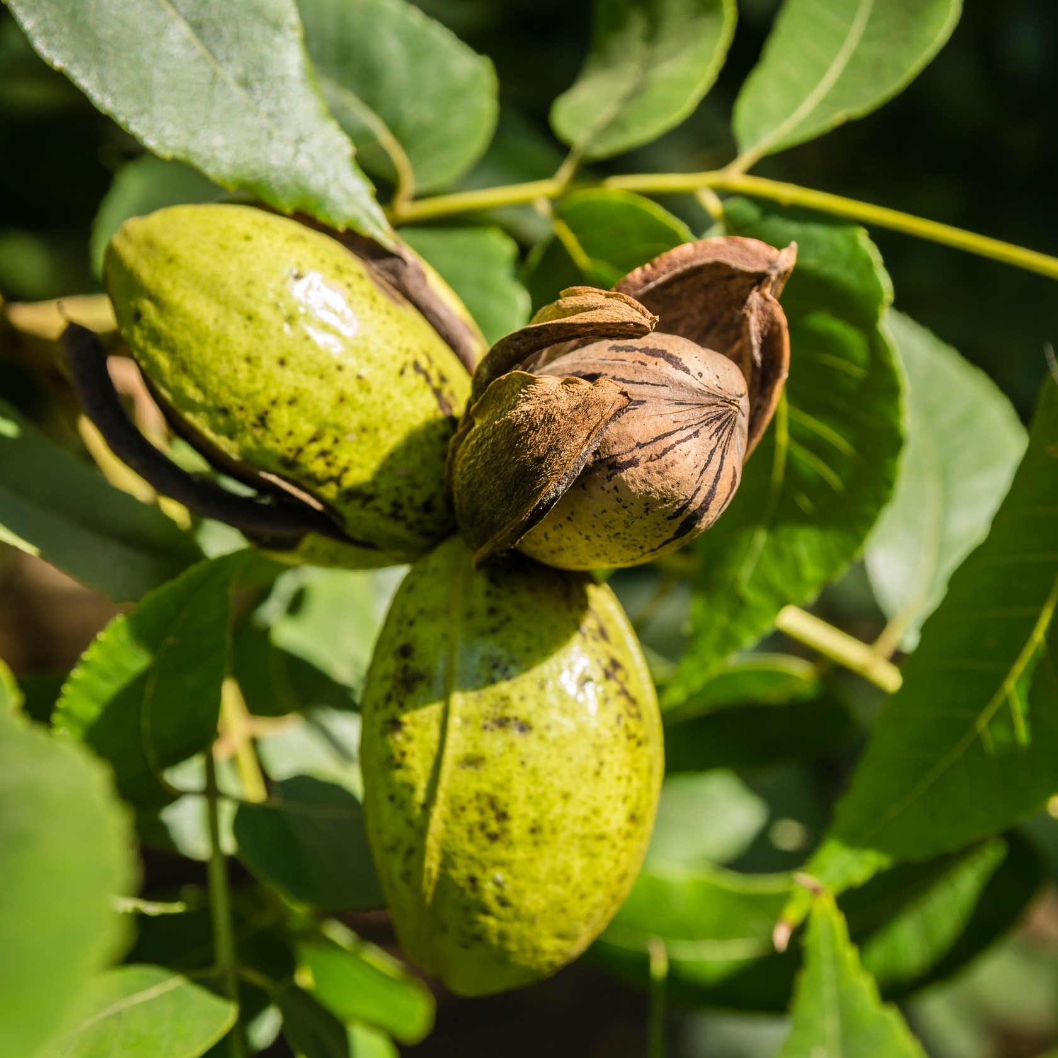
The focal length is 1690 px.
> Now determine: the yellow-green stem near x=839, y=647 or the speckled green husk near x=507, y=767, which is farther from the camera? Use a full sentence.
Between the yellow-green stem near x=839, y=647 and the speckled green husk near x=507, y=767, the one lying at greater depth is the yellow-green stem.
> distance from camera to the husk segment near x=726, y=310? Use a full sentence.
In this image, the depth of the husk segment near x=726, y=310 is roughly 176 mm.
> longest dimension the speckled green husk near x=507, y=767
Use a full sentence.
The length of the speckled green husk near x=507, y=767 is about 44 mm.
